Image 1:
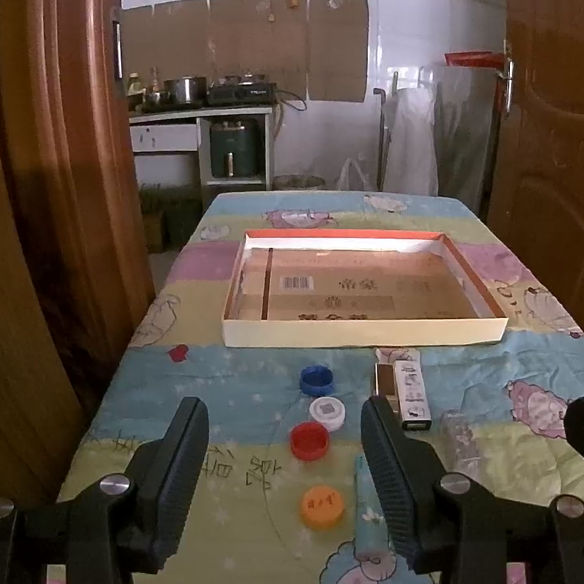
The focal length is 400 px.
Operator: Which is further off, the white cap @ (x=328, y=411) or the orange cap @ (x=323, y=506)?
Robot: The white cap
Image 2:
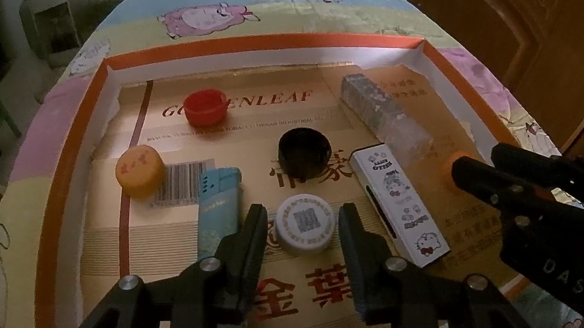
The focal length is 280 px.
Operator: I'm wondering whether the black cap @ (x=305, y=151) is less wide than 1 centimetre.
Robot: No
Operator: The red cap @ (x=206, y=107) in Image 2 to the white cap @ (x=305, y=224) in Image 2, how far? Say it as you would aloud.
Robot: Ten centimetres
